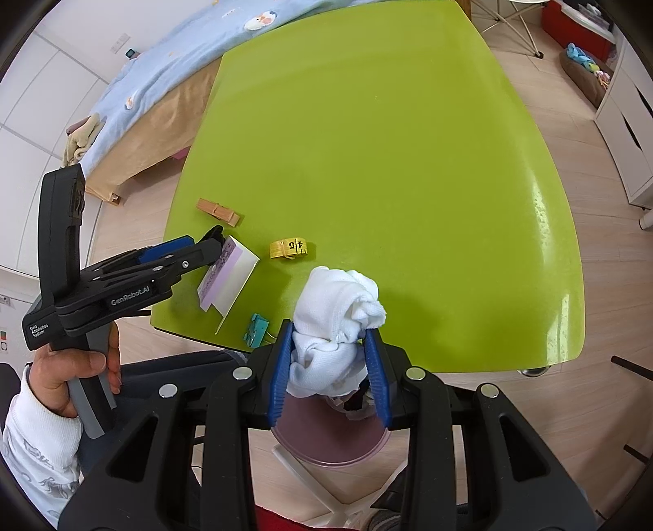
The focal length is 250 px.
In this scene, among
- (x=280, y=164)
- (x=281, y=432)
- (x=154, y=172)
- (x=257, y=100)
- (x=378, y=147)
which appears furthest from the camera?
(x=154, y=172)

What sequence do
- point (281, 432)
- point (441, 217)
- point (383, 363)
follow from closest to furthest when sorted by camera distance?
point (383, 363) < point (441, 217) < point (281, 432)

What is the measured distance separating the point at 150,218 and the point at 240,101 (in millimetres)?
993

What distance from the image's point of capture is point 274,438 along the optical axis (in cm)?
55.2

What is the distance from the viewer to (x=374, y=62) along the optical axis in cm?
22.5

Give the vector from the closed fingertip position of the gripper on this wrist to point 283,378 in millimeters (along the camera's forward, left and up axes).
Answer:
(-42, 17, -7)

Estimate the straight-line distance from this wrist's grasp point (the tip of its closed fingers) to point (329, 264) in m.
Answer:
0.069

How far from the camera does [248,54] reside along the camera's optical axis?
1.103ft

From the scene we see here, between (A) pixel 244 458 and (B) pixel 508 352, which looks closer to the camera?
(A) pixel 244 458

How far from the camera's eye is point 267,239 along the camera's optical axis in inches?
8.32

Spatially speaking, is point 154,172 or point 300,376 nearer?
point 300,376

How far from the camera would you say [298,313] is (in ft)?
0.359

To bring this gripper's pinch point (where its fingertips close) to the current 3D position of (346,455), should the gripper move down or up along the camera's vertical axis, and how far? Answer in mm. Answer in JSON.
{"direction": "down", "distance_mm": 275}

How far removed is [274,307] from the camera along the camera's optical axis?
19.4cm

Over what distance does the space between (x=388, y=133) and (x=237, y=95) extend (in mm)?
253

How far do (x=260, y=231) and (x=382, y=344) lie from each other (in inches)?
6.23

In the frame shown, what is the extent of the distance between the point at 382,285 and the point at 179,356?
14.90 inches

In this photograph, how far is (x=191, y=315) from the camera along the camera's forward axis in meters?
0.226

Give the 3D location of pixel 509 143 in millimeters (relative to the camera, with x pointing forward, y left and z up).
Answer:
(158, -161, 106)

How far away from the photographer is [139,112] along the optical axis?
525mm

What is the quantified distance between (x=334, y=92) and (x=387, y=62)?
0.263 feet

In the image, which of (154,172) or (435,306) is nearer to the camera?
(435,306)

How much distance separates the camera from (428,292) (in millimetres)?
159

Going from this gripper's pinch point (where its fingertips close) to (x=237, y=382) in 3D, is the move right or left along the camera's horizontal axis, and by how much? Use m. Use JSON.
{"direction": "left", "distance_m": 0.030}

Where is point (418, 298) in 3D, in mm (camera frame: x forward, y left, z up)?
(160, -62, -23)

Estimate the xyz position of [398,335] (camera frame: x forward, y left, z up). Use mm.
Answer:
(159, -48, -47)

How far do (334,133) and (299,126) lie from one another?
4.5 cm
